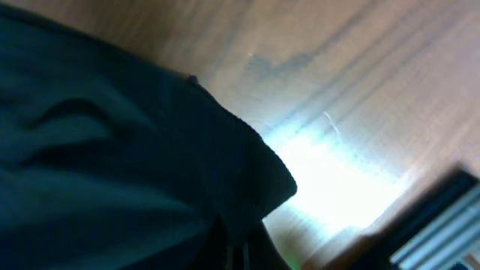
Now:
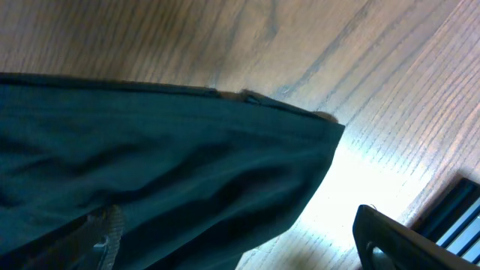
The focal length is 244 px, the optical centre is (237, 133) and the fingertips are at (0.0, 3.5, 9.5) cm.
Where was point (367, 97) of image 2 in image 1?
[383, 78]
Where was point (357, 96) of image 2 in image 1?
[373, 76]
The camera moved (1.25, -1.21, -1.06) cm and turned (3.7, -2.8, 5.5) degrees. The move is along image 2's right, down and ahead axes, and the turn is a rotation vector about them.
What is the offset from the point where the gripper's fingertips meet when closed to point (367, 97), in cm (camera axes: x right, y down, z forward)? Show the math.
Same point in image 1: (383, 78)
Lens distortion: small
Without the rotation = (383, 78) rotated by (-3.7, 2.8, -5.5) degrees = (392, 78)
Parallax in x = 392 - 367 = 25 px
Pixels from centre = 392 - 237 = 155 px
Depth = (focal length * move right - pixels from centre * move ahead) / parallax = (244 * 1.25 - 155 * (-1.06)) / 25 = (305 - (-164.3)) / 25 = 469.3 / 25 = 18.8 cm
Right of the camera = (x - centre x) * depth / focal length = (367 - 237) * 18.8 / 244 = 10.0 cm
Down from the camera = (y - centre y) * depth / focal length = (97 - 133) * 18.8 / 244 = -2.8 cm
Offset = (right, down, depth) - fingertips = (10.0, -2.8, 18.8) - (0.0, 3.5, 9.5) = (10.0, -6.3, 9.3) cm
Is that point where the fingertips would close? no
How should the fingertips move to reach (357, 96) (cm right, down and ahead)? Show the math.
Same point in image 1: (373, 76)
Lens distortion: small
Without the rotation = (373, 76) rotated by (-3.7, 2.8, -5.5) degrees = (381, 78)
Parallax in x = 381 - 357 = 24 px
Pixels from centre = 381 - 237 = 144 px
Depth = (focal length * move right - pixels from centre * move ahead) / parallax = (244 * 1.25 - 144 * (-1.06)) / 24 = (305 - (-152.64)) / 24 = 457.64 / 24 = 19.1 cm
Right of the camera = (x - centre x) * depth / focal length = (357 - 237) * 19.1 / 244 = 9.4 cm
Down from the camera = (y - centre y) * depth / focal length = (96 - 133) * 19.1 / 244 = -2.9 cm
Offset = (right, down, depth) - fingertips = (9.4, -2.9, 19.1) - (0.0, 3.5, 9.5) = (9.4, -6.4, 9.6) cm
Is that point where the fingertips would close? no
